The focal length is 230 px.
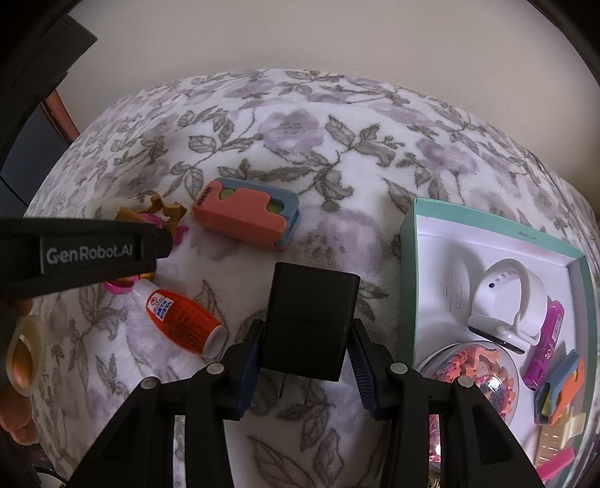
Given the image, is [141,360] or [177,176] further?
[177,176]

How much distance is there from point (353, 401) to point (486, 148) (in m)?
0.298

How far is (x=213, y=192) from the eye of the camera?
0.144m

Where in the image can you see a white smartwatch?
[502, 296]

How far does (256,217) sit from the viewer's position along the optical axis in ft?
0.440

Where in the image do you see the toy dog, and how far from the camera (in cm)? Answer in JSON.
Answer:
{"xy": [165, 210], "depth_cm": 13.7}

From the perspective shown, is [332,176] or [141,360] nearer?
[141,360]

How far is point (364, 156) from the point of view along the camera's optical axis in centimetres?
17.7

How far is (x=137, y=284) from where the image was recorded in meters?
0.125

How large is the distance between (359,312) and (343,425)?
6.6cm

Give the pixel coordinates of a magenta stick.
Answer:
[547,341]

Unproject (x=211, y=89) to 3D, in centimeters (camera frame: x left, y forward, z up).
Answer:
(15.0, 27.1, 28.3)

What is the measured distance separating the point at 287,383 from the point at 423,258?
112 mm

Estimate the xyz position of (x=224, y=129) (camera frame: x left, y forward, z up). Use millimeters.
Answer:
(87, 210, 147)

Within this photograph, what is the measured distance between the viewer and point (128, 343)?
124 mm

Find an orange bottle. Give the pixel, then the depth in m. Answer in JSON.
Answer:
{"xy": [183, 319], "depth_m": 0.111}

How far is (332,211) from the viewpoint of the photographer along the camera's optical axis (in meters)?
0.156

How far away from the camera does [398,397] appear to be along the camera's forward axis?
6.4 cm

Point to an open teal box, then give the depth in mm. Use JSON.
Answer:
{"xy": [408, 240], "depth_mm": 122}

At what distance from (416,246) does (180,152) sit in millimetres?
238

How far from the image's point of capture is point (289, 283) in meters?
0.107

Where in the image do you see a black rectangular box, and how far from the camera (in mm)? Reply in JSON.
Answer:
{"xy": [311, 319], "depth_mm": 102}
